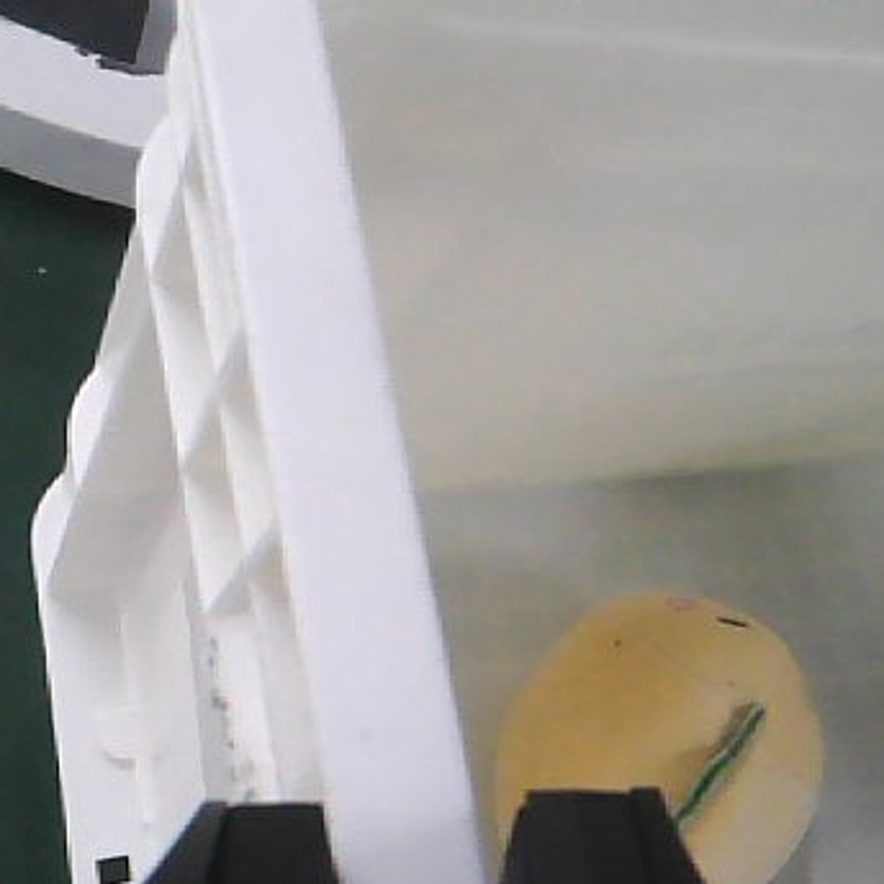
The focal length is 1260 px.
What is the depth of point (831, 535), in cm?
42.8
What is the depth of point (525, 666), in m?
0.373
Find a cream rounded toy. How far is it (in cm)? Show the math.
Location: (677, 695)
Opposite edges: (521, 695), (819, 784)
Span in the image = √((819 - 521)² + (784 - 695)²) = 311 px
Real span ≈ 8.0 cm
Distance from the camera = focal length × real span / span in the image = 1260 × 8.0 / 311 = 32.4 cm
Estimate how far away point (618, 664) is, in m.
0.329
